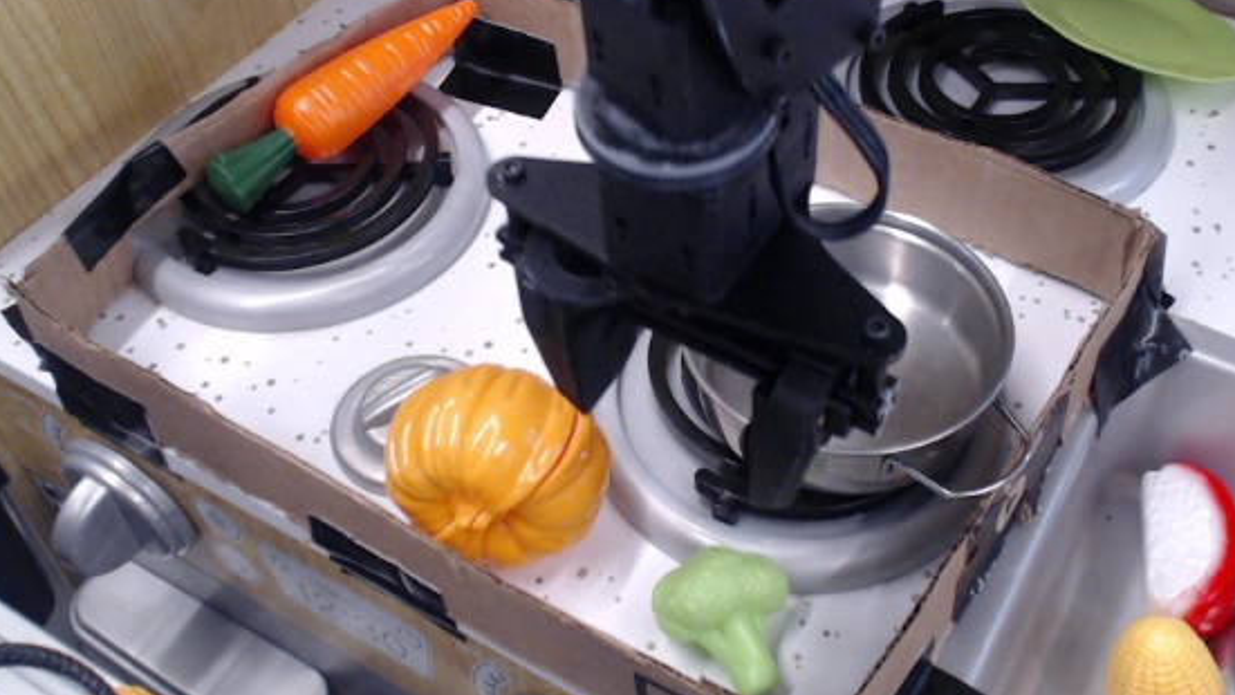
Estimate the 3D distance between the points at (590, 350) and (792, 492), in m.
0.061
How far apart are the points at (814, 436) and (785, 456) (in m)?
0.011
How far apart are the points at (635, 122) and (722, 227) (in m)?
0.029
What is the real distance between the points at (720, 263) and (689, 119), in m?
0.042
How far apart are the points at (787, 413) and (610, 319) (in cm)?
6.7
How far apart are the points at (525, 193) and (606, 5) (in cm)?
7.7
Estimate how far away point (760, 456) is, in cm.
30.6
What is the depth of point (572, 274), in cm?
31.3
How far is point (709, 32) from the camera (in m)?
0.232
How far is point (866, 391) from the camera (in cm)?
28.8
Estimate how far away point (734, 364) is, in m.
0.304
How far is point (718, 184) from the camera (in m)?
0.257
